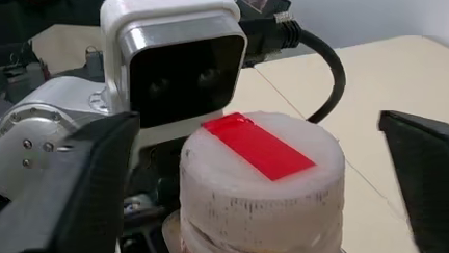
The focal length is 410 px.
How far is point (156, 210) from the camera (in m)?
0.146
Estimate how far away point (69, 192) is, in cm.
6.5
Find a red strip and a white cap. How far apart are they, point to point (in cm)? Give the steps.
Red strip: at (263, 150), depth ≈ 10.0 cm
White cap: at (263, 233), depth ≈ 8.6 cm
Difference in the image plane ≈ 1.6 cm
Depth difference = 10.0 − 8.6 = 1.4 cm
Total distance = √(difference in the image plane² + depth difference²) = √(1.6² + 1.4²) = 2.1 cm
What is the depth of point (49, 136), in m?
0.226
